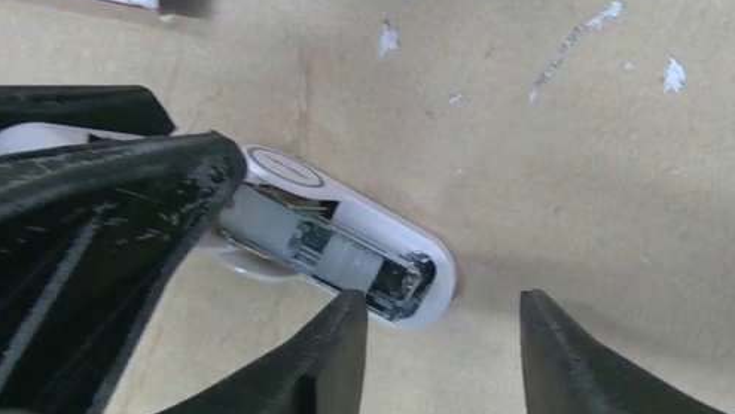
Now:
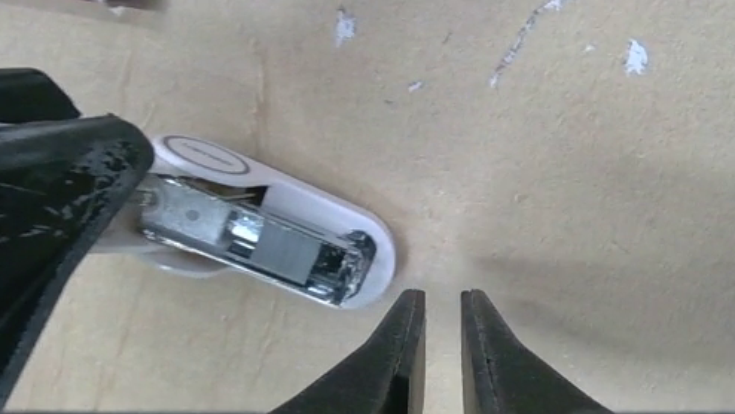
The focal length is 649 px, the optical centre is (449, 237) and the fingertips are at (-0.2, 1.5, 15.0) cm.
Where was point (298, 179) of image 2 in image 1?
[362, 195]
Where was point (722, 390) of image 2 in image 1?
out of view
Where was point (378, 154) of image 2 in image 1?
[417, 163]
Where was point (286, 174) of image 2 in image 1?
[352, 190]
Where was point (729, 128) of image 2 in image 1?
out of view
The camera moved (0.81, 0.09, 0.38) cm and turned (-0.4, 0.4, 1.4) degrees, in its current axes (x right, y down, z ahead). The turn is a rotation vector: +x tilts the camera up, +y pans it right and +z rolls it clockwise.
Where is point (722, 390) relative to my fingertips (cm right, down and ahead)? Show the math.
Match in image 1: out of view, so can't triangulate
Depth by eye ≈ 17.0 cm
Right of the camera = (x - centre x) * depth / focal length = (722 - 449) * 17.0 / 649 = 7.2 cm
Down from the camera = (y - centre y) * depth / focal length = (390 - 237) * 17.0 / 649 = 4.0 cm
From the fingertips = (right, down, depth) - fingertips = (7.2, 4.0, 17.0) - (-0.2, 1.5, 15.0) = (7.4, 2.5, 2.0) cm
Would closing now pinch that exact spot? no
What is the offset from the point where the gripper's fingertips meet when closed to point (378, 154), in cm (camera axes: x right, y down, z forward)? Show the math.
Match in image 1: (417, 163)
Lens distortion: small
Corrected for the turn = (417, 163) rotated by (0.4, -0.4, -1.4) degrees = (411, 159)
Parallax in x = 411 - 378 = 33 px
Pixels from centre = 411 - 449 = -38 px
Depth = (focal length * move right - pixels from centre * move ahead) / parallax = (649 * 0.81 - (-38) * 0.38) / 33 = (525.69 - (-14.44)) / 33 = 540.13 / 33 = 16.4 cm
Right of the camera = (x - centre x) * depth / focal length = (378 - 449) * 16.4 / 649 = -1.8 cm
Down from the camera = (y - centre y) * depth / focal length = (154 - 237) * 16.4 / 649 = -2.1 cm
From the fingertips = (right, down, depth) - fingertips = (-1.8, -2.1, 16.4) - (-0.2, 1.5, 15.0) = (-1.6, -3.6, 1.4) cm
Would closing now pinch that exact spot? no
